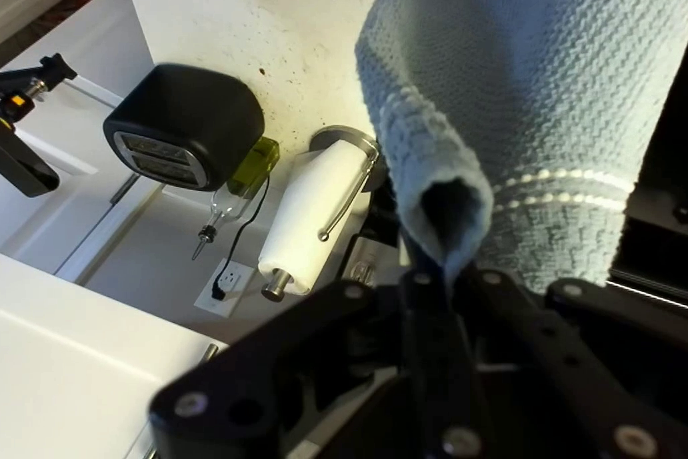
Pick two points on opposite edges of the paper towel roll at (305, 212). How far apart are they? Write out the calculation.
True span ≈ 12.2 cm
Edge pixels: (281, 202), (343, 228)
Span in the image = √((343 − 281)² + (228 − 202)²) = 67 px
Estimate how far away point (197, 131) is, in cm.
83.8
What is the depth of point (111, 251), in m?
1.060
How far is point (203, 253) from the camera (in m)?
1.058
